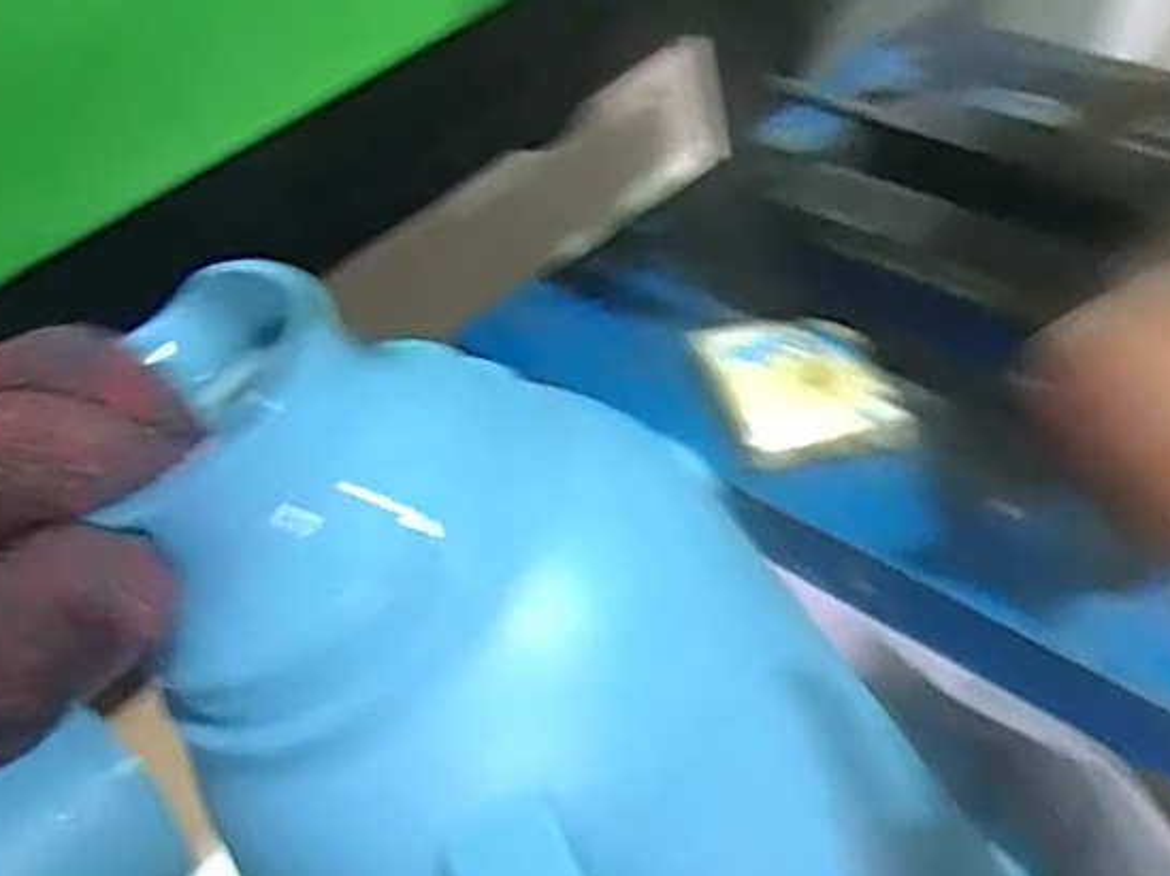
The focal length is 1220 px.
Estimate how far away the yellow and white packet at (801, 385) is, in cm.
66.9
